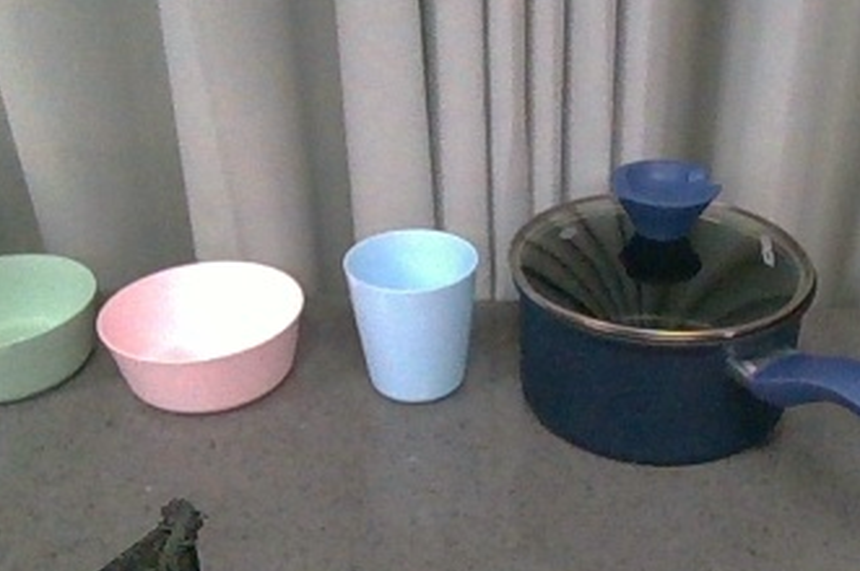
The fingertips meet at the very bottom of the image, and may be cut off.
Q1. Looking at the gripper, is the saucepan off to its left or its right?
A1. Right

Q2. Work out how far the saucepan is from the camera's viewpoint. A rough figure will do.
A2. Approx. 51 centimeters

